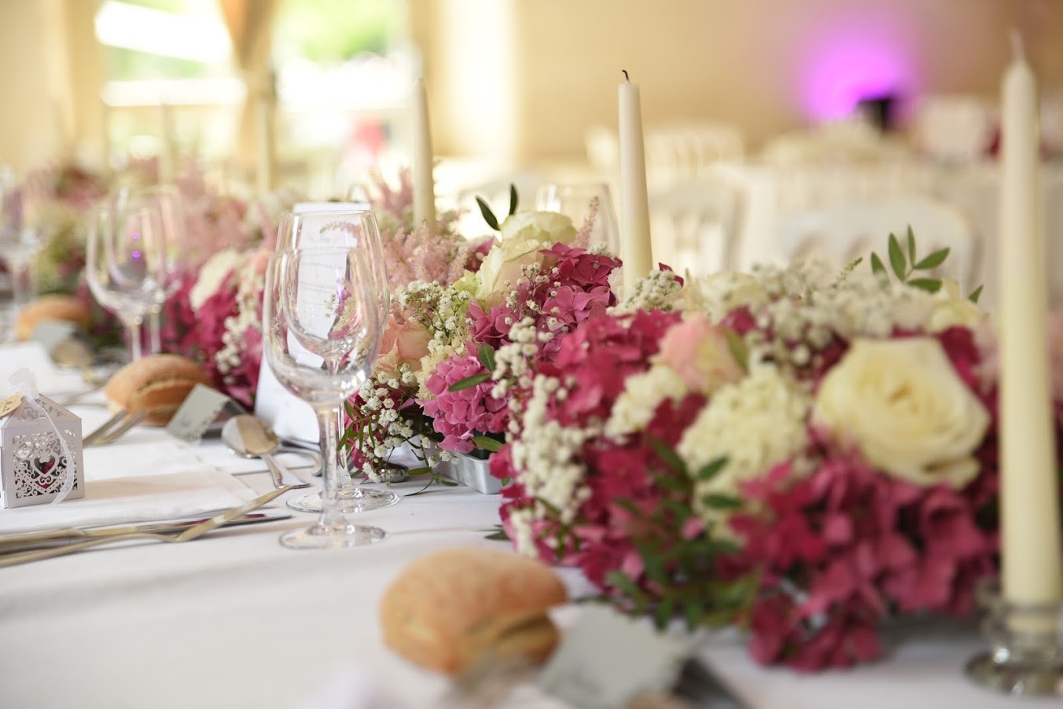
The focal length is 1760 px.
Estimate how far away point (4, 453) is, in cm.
114.3
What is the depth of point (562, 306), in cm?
110.7
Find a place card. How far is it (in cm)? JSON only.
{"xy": [196, 413], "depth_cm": 138.0}
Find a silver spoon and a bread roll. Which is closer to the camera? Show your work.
Silver spoon: pixel (259, 446), depth ≈ 130.5 cm
Bread roll: pixel (470, 608), depth ≈ 86.4 cm
Compare the depths: 86.4 < 130.5
Answer: bread roll
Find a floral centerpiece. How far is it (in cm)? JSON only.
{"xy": [763, 453], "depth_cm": 87.3}
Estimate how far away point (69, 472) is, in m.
1.161
